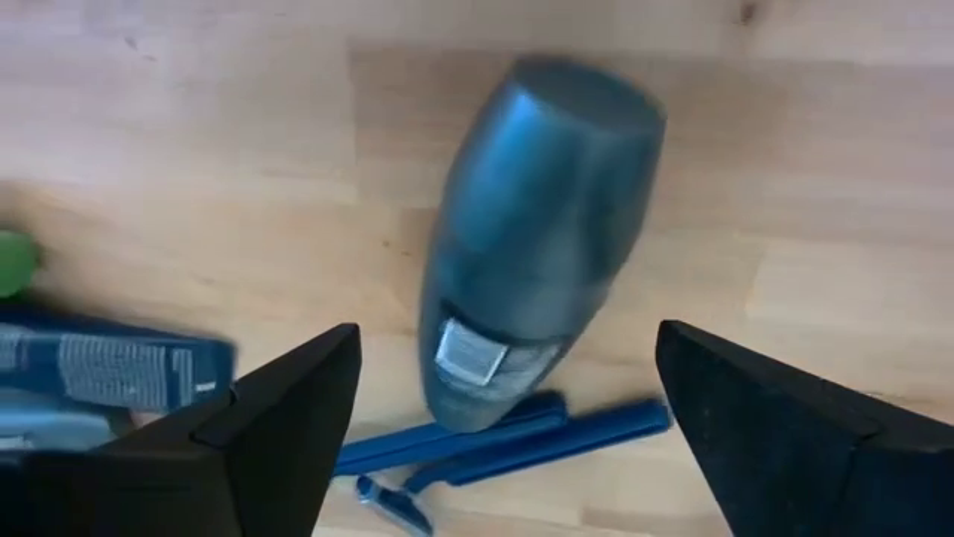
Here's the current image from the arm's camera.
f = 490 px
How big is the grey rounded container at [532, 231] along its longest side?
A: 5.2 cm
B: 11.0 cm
B
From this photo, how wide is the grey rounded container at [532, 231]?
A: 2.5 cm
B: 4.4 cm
B
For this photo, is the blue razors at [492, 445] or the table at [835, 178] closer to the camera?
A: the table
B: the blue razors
A
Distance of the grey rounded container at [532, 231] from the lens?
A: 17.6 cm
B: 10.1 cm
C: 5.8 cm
B
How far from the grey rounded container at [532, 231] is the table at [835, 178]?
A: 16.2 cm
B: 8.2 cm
B
